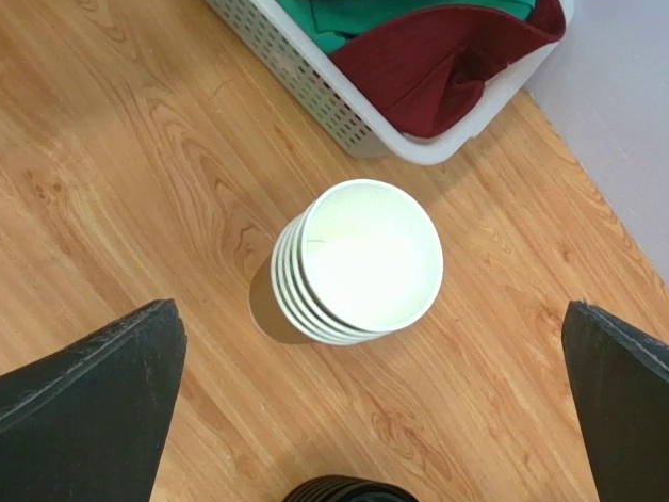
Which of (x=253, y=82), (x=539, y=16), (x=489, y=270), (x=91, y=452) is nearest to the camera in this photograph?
(x=91, y=452)

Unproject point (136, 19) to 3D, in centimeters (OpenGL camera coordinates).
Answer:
(-14.7, 17.4, -52.2)

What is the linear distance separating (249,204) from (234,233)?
1.06 inches

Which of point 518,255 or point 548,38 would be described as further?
point 518,255

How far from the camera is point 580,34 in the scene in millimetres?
601

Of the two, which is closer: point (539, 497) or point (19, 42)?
point (19, 42)

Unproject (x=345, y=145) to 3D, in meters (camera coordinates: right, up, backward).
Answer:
(0.010, 0.084, -0.548)

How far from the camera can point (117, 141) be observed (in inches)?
19.42

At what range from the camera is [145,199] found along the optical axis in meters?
0.490

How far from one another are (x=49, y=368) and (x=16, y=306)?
36.5 centimetres

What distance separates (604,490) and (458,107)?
15.61 inches

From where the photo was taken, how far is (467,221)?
0.604m

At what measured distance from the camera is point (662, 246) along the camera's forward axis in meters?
0.666

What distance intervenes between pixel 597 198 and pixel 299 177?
32.4 cm

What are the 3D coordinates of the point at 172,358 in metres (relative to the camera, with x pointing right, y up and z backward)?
(-0.033, -0.022, -0.146)

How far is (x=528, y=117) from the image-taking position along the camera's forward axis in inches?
26.32

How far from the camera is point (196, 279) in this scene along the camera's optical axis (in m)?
0.491

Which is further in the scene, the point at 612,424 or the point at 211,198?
the point at 211,198

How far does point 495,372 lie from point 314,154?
0.237 metres

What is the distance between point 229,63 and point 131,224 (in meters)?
0.155

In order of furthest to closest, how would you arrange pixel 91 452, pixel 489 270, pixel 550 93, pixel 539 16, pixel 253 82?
pixel 550 93, pixel 489 270, pixel 253 82, pixel 539 16, pixel 91 452

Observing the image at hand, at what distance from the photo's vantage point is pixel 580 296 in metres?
0.637

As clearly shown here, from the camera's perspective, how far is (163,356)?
139mm
